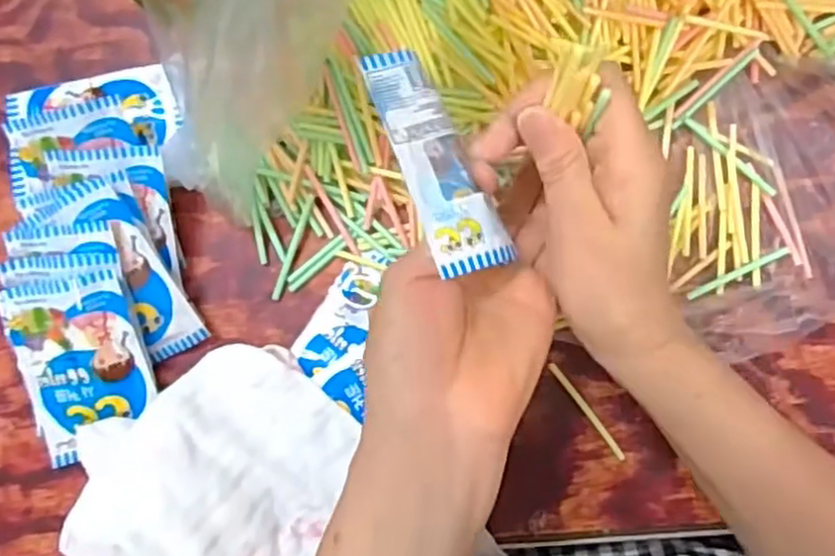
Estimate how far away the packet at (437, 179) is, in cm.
31.5
